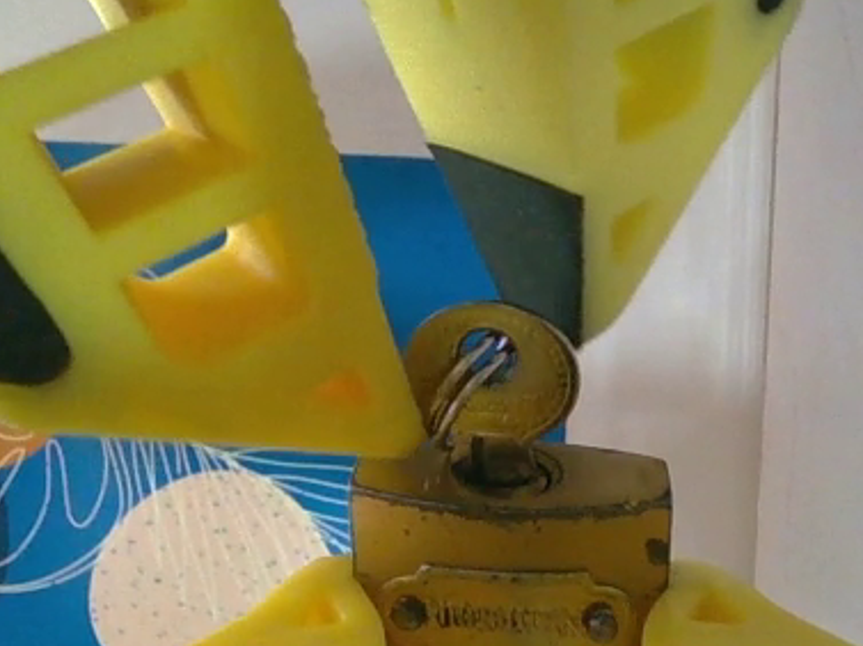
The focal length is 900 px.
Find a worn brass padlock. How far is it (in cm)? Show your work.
Position in the image: (511, 555)
Endpoints: (353, 520), (669, 520)
Apparent size = 669 − 353 = 316 px
Actual size ≈ 2.9 cm
Depth = focal length × actual size / apparent size = 900 × 2.9 / 316 = 8.3 cm
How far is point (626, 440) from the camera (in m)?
0.597
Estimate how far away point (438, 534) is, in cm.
7.9
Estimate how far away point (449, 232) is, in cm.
60.4
